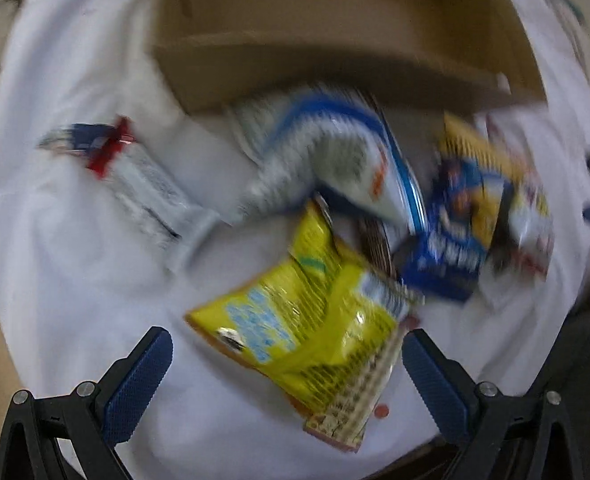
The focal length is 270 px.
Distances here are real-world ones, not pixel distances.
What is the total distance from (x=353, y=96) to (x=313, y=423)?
0.604 ft

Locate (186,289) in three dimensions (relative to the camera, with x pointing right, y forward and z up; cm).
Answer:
(-6.4, 15.1, -2.9)

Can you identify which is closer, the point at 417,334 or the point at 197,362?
the point at 417,334

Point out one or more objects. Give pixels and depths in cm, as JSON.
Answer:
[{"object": "yellow snack bag", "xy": [307, 322], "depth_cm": 11.8}]

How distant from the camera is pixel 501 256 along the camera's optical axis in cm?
17.0

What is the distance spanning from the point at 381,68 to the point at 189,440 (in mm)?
228

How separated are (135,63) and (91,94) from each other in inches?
1.78

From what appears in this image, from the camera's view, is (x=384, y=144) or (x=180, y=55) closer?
(x=180, y=55)

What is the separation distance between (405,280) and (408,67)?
0.120 metres

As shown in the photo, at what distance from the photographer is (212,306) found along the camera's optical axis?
12.0cm

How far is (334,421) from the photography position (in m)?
0.134

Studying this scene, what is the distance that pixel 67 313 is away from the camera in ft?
0.435

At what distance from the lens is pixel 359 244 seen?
16.9cm

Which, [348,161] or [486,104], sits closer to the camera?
[348,161]

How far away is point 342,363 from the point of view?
0.116 m

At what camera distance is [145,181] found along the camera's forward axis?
0.138 meters

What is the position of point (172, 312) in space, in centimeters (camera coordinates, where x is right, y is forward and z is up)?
(-7.3, 14.7, -4.3)

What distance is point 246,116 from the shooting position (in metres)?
0.155
